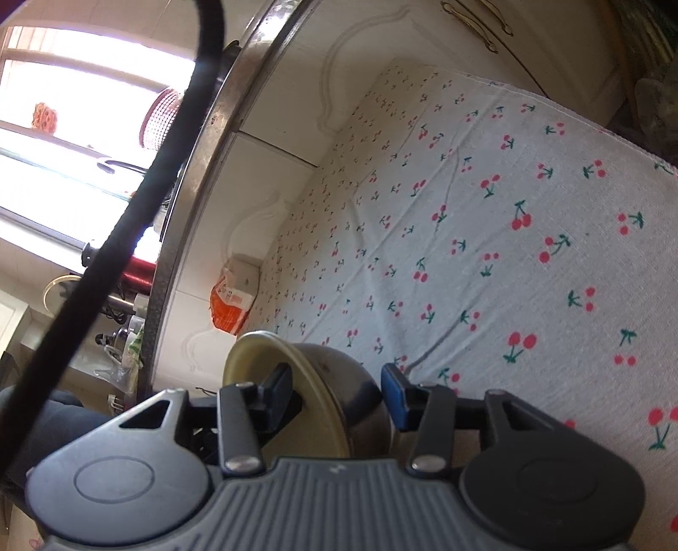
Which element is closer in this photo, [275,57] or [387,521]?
[387,521]

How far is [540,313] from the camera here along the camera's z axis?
0.336 feet

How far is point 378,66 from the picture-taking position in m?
0.356

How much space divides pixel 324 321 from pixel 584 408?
21.1cm

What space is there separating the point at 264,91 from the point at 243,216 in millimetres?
212

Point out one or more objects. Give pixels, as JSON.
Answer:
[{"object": "black cable", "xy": [140, 203]}, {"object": "bowl", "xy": [331, 373]}]

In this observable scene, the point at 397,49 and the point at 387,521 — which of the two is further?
the point at 397,49

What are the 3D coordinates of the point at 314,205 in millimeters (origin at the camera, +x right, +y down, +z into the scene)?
(-32, -122, 409)

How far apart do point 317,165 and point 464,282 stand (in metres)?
0.386

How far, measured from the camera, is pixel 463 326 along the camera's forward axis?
0.446ft

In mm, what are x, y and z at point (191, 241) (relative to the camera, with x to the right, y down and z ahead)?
(-264, -100, 521)

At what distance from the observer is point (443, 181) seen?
18.1cm

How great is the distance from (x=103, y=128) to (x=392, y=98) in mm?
1128

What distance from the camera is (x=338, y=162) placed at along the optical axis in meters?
0.381

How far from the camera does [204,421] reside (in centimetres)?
8.3

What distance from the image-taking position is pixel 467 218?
155 millimetres

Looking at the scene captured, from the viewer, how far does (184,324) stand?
666 mm

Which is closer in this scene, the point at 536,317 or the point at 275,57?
the point at 536,317
